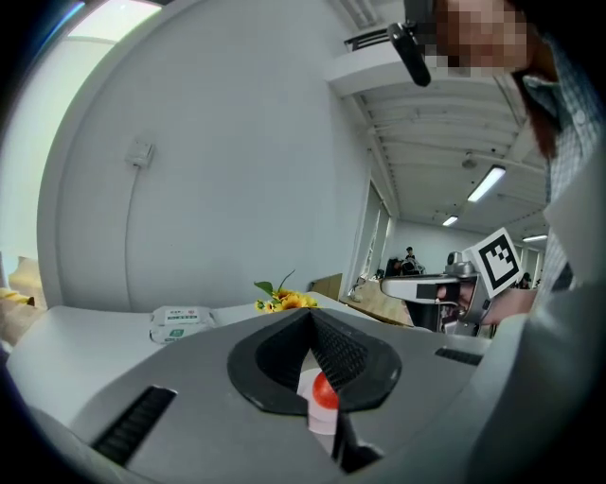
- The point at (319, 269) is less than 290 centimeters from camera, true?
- Yes.
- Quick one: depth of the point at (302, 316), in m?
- Roughly 0.096 meters from the viewpoint.
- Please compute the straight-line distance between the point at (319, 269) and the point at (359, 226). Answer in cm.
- approx 91.6 centimeters
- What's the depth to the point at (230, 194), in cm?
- Close to 54.4 centimeters.
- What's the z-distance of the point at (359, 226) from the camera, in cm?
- 176.7 centimeters or so.
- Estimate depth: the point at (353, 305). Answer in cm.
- The camera is 135.9 centimeters from the point at (353, 305).
